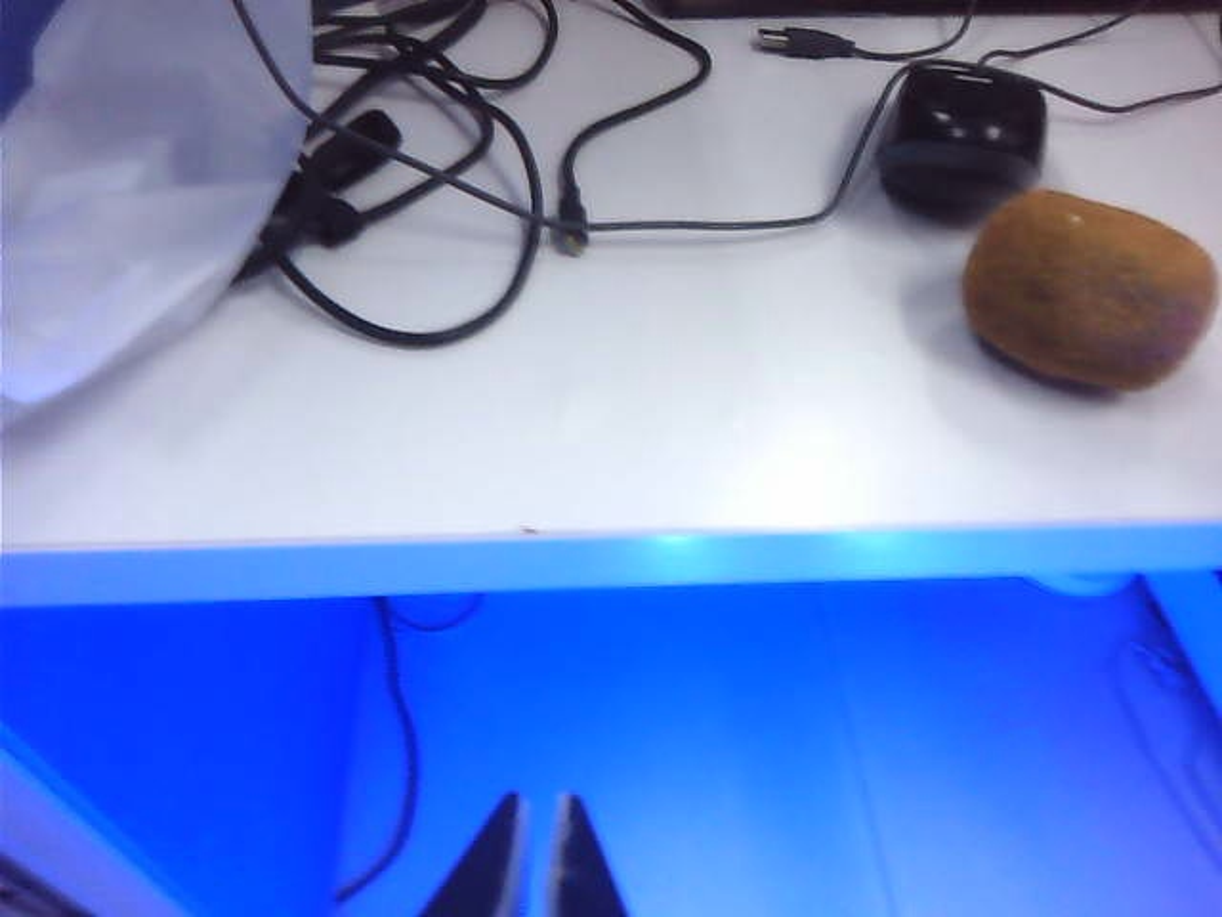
How much jaw opening does the upside-down mouse at (963, 136) require, in cm? Answer in a sentence.
That'd be about 5.2 cm.

What's the depth of the plastic bag at (132, 190) in this frame, in cm? Tell me briefly.
About 26.2 cm.

how far away is the upside-down mouse at (963, 136) from the camera in this shot
(Unit: cm) Answer in a sentence.
The depth is 28.5 cm.

For the log: distance between the upside-down mouse at (963, 136) and the plastic bag at (132, 190), in cm? Tell me briefly.
About 26.1 cm, straight-line.

